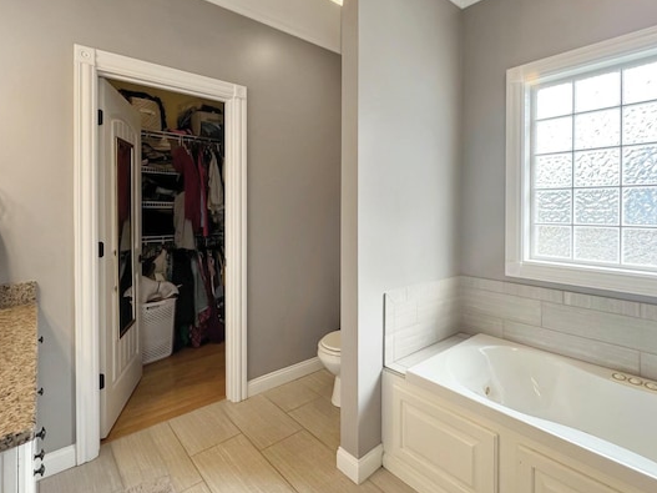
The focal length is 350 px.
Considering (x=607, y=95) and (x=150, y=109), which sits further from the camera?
(x=150, y=109)

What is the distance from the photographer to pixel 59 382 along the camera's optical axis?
171 cm

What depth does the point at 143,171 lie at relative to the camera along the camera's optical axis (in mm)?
3184

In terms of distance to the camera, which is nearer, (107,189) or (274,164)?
(107,189)

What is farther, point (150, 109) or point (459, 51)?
point (150, 109)

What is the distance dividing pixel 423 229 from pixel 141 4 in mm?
1979

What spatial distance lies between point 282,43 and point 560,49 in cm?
173

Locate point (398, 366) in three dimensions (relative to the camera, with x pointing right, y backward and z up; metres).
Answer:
(0.36, -1.81, -0.63)

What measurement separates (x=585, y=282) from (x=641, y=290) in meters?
0.22

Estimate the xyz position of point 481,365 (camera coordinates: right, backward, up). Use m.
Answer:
(0.86, -1.96, -0.67)

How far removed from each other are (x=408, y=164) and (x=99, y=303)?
6.06 ft

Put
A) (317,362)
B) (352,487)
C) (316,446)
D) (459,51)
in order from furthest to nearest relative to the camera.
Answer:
1. (317,362)
2. (459,51)
3. (316,446)
4. (352,487)

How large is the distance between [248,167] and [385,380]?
162cm

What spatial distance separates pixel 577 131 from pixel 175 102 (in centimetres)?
338

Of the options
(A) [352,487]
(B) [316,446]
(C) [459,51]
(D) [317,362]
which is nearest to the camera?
(A) [352,487]

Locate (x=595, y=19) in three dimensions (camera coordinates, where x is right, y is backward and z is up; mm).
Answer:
(1304, -1821, 1104)

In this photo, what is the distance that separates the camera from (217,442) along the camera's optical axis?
1974 mm

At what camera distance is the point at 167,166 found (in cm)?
335

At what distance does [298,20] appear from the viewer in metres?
2.55

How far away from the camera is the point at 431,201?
212 centimetres

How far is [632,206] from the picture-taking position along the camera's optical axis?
180 centimetres

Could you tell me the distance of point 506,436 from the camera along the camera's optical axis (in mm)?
1339

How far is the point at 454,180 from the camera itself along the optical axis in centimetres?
229
